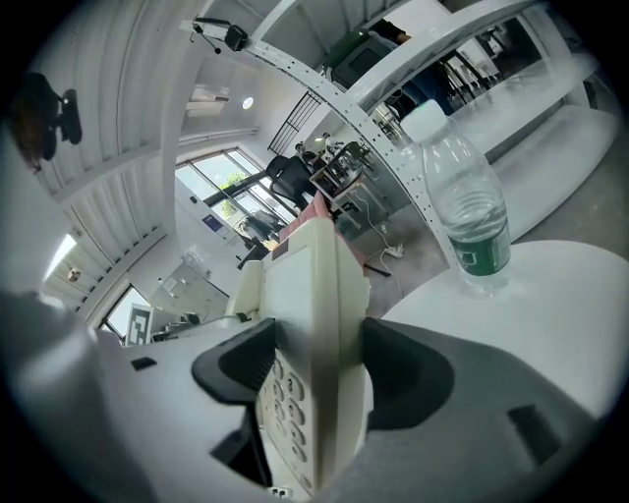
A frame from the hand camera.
For this image, determine the depth of the surface at <327, 243>.
[a] 0.027 meters
[b] 0.047 meters
[c] 0.081 meters
[d] 0.139 meters
[c]

What is the Euclidean distance between the surface at <275, 215> and the surface at <424, 198>?
[a] 15.938 meters
[b] 4.972 meters
[c] 2.777 meters
[d] 8.902 meters
[b]

Give me the range from the camera to the surface at <360, 177>.
[a] 0.631 meters
[b] 0.211 meters
[c] 1.092 meters
[d] 0.365 meters
[c]

For the log: distance between the surface at <208, 176> and the surface at <327, 243>?
[a] 5.519 meters
[b] 25.076 meters
[c] 15.140 meters
[d] 9.141 meters
[a]

